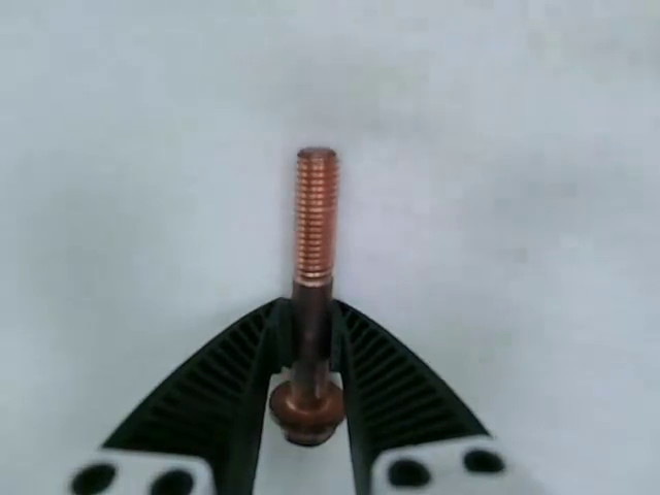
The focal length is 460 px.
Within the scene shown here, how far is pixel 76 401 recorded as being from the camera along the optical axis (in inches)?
5.87

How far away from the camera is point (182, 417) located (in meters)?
0.088

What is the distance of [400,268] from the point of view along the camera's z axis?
0.393ft

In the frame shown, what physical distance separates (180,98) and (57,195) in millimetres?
44

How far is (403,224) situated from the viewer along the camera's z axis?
0.115 metres

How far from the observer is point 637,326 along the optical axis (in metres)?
0.118

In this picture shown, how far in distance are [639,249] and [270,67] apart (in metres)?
0.097

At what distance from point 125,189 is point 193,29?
43mm

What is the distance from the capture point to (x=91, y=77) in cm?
11.0

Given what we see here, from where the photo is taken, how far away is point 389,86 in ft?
0.341

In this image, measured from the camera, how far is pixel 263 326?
11.5 cm

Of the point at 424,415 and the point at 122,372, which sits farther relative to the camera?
the point at 122,372

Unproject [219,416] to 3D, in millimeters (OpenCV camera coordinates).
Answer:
(-21, 32, 89)

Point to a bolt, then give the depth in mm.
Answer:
[316,217], 111 mm

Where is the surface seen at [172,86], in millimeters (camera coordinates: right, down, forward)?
(-37, -37, 109)

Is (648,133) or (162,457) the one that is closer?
(162,457)

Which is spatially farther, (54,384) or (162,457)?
(54,384)

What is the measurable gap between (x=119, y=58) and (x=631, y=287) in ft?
0.440
